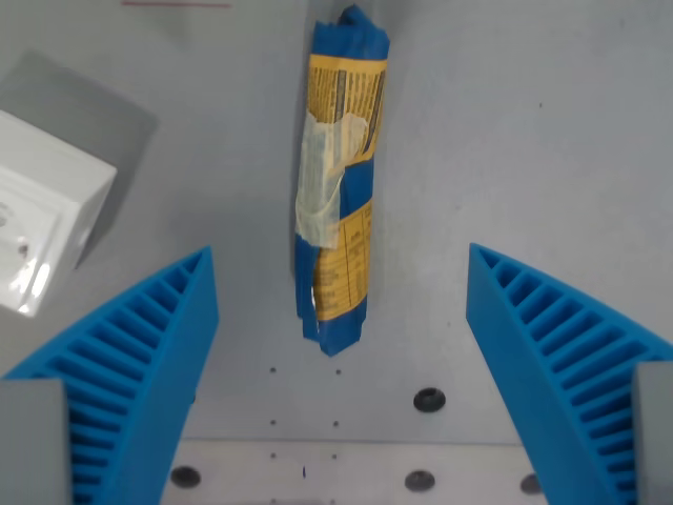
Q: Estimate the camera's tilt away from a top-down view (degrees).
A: 26°
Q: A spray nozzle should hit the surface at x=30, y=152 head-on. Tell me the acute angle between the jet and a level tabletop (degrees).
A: 2°
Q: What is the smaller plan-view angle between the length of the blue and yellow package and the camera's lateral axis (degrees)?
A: 88°
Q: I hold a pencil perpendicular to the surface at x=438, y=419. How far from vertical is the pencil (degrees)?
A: 0°
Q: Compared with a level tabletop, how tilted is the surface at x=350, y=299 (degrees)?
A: 43°
